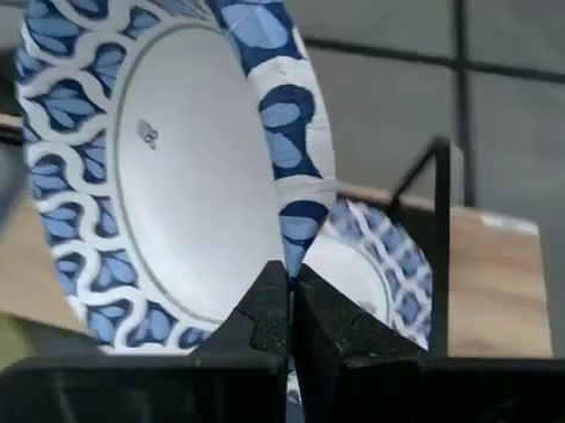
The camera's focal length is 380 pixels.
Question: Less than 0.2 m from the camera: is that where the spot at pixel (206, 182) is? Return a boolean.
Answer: True

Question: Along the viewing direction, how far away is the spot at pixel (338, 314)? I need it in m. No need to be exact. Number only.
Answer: 0.07

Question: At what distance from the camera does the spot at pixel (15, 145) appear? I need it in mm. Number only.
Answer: 513

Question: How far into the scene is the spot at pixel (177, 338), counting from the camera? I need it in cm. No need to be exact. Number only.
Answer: 17

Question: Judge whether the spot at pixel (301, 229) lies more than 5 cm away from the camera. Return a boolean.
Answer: True

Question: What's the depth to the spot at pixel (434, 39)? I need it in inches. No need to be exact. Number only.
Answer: 76

